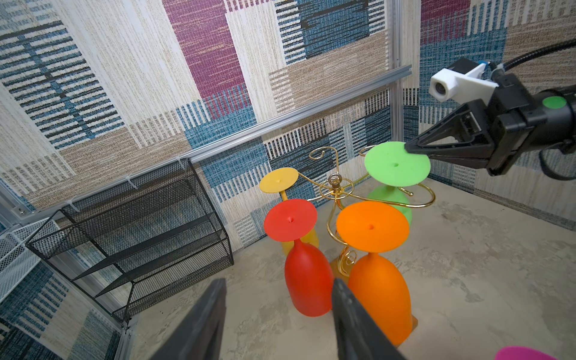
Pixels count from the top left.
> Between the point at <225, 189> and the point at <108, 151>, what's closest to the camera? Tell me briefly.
It's the point at <108, 151>.
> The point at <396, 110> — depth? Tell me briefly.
82.8 centimetres.
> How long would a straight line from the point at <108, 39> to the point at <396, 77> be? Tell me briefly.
Best guess: 82.2 centimetres.
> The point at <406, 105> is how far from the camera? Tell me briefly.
It's 79.5 centimetres away.
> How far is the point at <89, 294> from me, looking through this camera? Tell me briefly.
It's 58.1 centimetres away.
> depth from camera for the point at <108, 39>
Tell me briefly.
Roughly 45.2 centimetres from the viewpoint.
